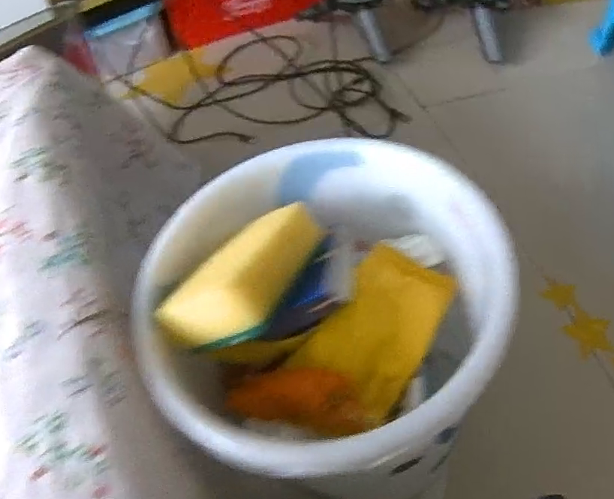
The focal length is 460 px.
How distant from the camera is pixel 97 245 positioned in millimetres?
276

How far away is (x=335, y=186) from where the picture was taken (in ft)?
1.02

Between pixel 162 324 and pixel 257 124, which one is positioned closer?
pixel 162 324

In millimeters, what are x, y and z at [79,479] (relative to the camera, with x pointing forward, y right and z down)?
(184, -94, 89)

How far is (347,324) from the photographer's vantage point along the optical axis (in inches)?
10.98

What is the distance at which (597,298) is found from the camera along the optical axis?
0.53 meters

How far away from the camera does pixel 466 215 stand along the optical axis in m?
0.26

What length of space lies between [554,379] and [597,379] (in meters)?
0.05

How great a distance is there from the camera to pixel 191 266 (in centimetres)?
28.5

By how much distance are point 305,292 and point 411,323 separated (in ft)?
0.21

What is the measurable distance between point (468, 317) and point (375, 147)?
0.11 metres

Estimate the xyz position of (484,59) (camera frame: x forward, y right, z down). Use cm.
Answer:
(79.8, 28.4, -32.2)

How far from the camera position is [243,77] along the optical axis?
0.82m

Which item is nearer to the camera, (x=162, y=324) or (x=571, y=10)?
(x=162, y=324)

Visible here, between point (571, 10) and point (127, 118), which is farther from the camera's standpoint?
point (571, 10)

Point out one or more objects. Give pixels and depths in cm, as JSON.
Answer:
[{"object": "white trash bucket", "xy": [479, 208], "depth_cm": 24.7}, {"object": "yellow sponge", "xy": [246, 275], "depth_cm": 23.9}, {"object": "yellow wrapper", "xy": [389, 320], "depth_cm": 28.2}]

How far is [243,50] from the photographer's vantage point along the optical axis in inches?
33.90

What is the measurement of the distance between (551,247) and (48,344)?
0.53 metres
